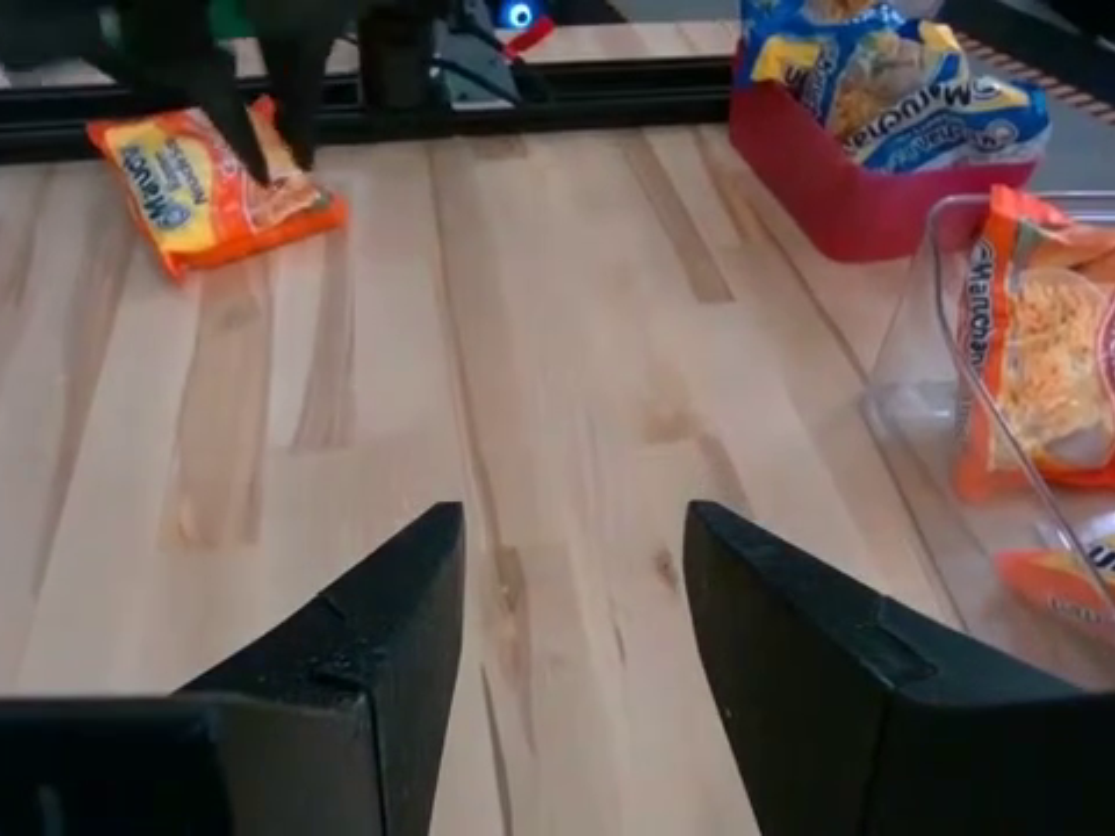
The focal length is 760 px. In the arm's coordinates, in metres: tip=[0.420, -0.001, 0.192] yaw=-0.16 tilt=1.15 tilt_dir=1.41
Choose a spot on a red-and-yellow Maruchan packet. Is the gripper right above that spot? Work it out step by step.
Red-and-yellow Maruchan packet: pixel (1085, 328)
Spot straight below the gripper: below the picture
Gap right in the picture ≈ 0.240 m
Gap up in the picture ≈ 0.198 m
Picture right, in the arm's axes = (cos(yaw), sin(yaw)) = (cos(-0.16), sin(-0.16)) = (0.987, -0.159)
Picture up, in the arm's axes = (-sin(yaw), cos(yaw)) = (0.159, 0.987)
Move = gap right × picture right + gap up × picture up = 0.240 × (0.987, -0.159) + 0.198 × (0.159, 0.987) = (0.268, 0.157) m
Target = tip + move = (0.420, -0.001) + (0.268, 0.157) = (0.688, 0.156) m
Distance to move = √(0.268² + 0.157²) = 0.311 m
Lined up (within 0.02 m)? 0.311 ≥ 0.02, so no
